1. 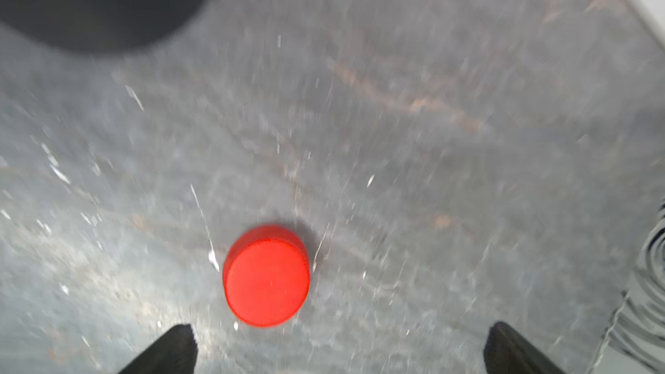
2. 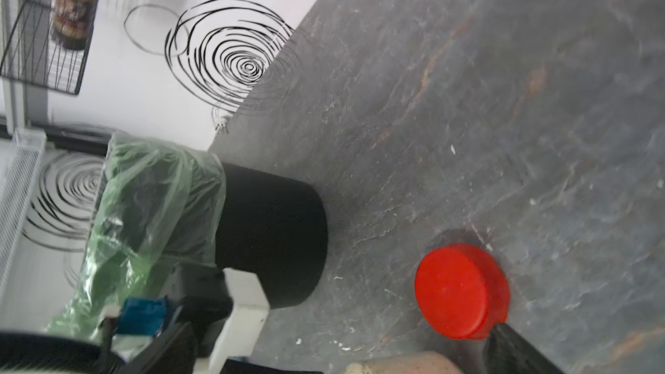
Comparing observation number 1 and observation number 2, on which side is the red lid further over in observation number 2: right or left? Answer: Right
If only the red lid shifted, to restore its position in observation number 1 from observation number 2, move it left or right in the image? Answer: Left
